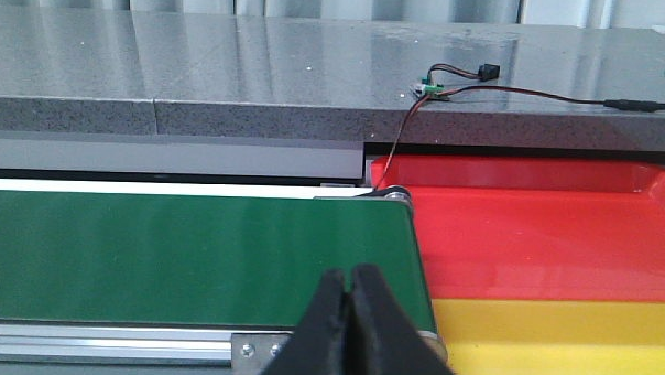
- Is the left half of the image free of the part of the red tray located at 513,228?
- Yes
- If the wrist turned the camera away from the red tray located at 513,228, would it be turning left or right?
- Left
